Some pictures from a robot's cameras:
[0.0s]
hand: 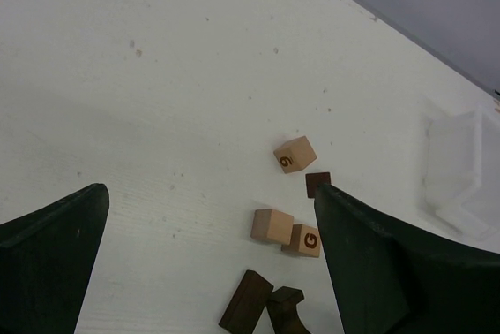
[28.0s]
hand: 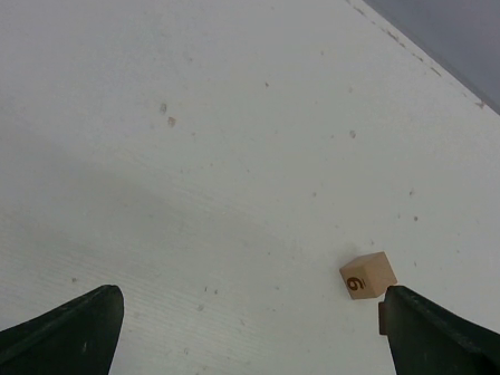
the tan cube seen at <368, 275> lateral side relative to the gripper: Right.
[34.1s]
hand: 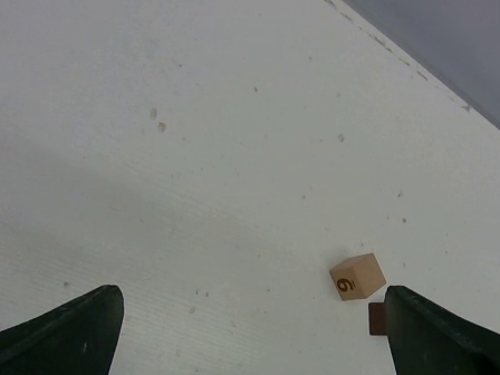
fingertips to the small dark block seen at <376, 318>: 0.275 m.
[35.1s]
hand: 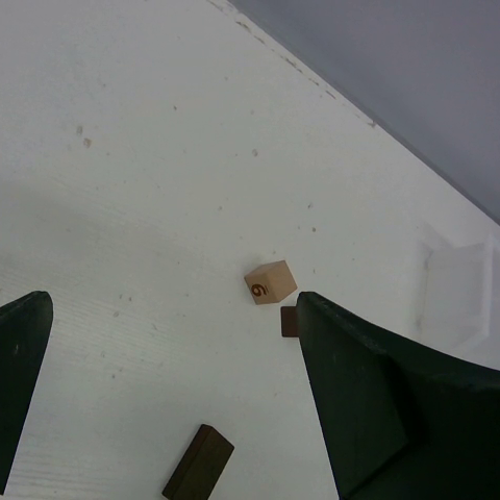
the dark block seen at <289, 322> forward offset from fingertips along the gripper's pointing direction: 0.135 m.
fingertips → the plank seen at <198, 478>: 0.215 m.
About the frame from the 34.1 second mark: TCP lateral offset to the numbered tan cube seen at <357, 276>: 0.080 m right.
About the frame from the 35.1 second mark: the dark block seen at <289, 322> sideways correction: 0.105 m right.
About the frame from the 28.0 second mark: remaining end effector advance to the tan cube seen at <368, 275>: 0.138 m.
